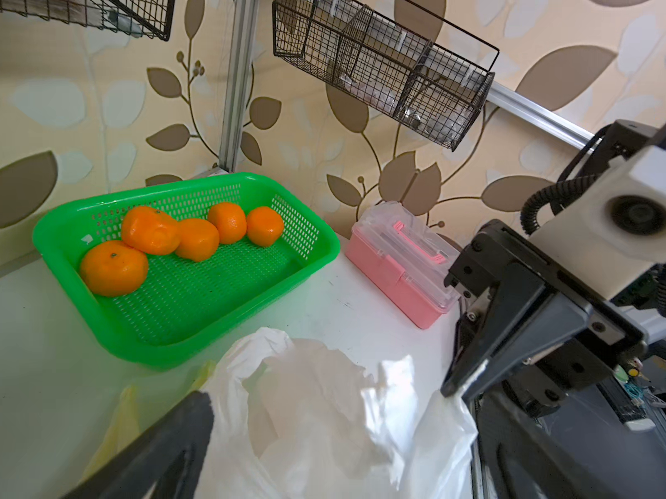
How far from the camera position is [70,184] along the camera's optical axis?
45.3 cm

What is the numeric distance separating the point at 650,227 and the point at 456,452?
0.407 feet

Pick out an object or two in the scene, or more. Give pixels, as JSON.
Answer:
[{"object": "green basket", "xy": [157, 345]}]

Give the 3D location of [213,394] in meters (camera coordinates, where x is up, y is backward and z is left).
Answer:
(-0.092, -0.193, 0.080)

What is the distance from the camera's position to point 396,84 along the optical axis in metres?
0.485

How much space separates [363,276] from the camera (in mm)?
635

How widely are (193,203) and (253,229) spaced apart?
0.111 meters

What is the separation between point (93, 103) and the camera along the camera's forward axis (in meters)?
0.432

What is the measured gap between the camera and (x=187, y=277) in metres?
0.477

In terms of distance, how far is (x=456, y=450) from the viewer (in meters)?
0.125

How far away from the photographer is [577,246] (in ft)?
0.488

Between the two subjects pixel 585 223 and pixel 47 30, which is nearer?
pixel 585 223

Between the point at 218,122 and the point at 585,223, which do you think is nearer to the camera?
the point at 585,223

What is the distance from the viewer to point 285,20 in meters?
0.546

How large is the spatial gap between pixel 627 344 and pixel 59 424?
19.38 inches

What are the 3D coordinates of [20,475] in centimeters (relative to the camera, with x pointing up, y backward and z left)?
(-19.7, -27.5, 28.8)

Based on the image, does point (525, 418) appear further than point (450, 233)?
No

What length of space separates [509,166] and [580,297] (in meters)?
0.534
